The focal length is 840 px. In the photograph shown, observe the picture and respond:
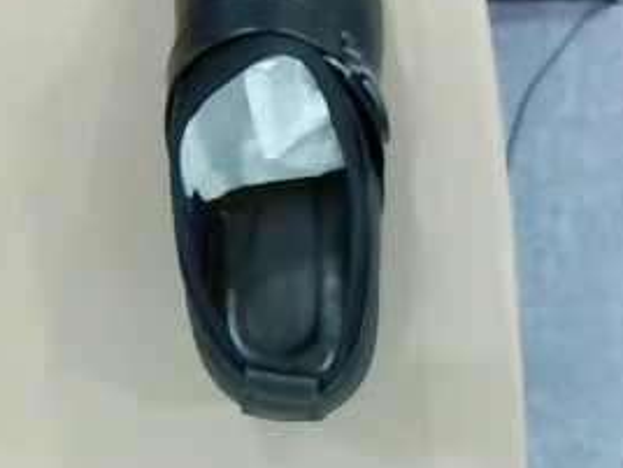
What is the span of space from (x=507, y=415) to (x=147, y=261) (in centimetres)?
17.1

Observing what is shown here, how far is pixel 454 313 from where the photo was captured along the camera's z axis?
0.359m

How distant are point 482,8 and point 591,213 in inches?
37.68

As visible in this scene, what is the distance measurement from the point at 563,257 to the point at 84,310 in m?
1.010

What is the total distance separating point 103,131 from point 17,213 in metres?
0.054

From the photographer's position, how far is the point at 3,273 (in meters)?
0.366

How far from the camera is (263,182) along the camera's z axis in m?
0.325

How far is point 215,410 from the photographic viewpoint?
1.180 feet

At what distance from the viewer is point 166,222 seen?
36.5cm

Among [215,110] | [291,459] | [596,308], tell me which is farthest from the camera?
[596,308]

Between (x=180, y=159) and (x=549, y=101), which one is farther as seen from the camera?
(x=549, y=101)

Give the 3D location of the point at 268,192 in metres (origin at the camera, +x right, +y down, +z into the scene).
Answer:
(-0.017, -0.016, 0.329)

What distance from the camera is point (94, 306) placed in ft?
1.193

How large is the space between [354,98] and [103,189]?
0.134m

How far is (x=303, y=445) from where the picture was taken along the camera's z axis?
358mm

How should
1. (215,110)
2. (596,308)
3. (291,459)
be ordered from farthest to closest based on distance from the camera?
(596,308), (291,459), (215,110)

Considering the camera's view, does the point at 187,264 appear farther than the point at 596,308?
No

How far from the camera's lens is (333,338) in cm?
27.8

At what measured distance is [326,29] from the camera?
0.941ft

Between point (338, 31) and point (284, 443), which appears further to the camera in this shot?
point (284, 443)

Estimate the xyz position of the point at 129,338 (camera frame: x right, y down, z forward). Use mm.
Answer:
(-80, 45, 362)

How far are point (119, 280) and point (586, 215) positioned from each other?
1.025 meters

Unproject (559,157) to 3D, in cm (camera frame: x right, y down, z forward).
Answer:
(38.0, -12.2, 126.1)
